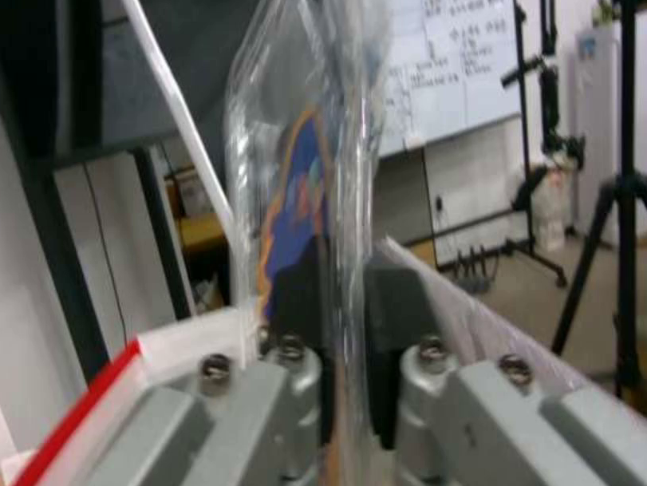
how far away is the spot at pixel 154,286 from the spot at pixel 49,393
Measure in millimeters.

488

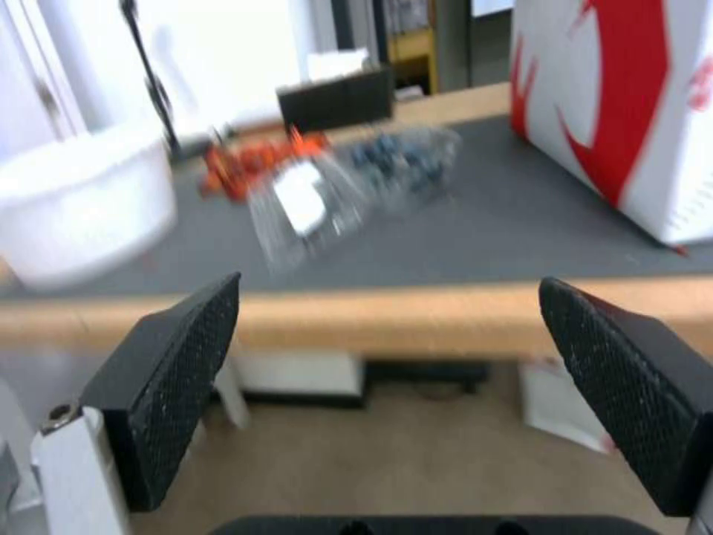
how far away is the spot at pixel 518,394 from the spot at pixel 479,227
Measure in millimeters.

998

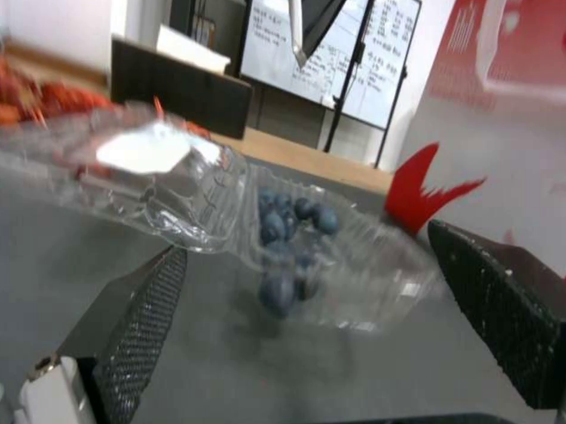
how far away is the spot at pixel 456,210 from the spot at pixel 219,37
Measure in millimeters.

2400

